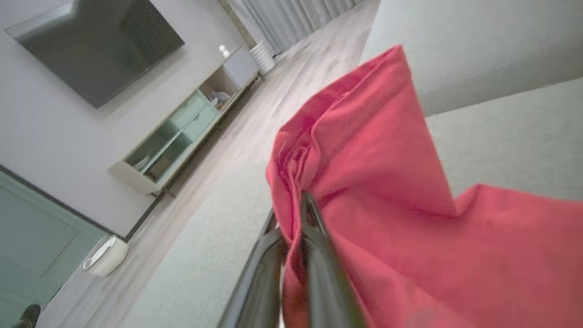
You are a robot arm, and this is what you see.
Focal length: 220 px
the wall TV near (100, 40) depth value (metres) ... 1.82
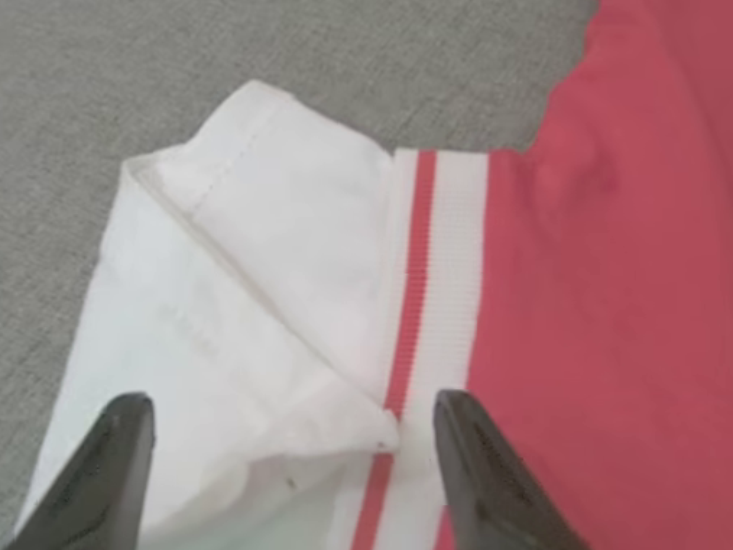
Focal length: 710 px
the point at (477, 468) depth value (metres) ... 0.09
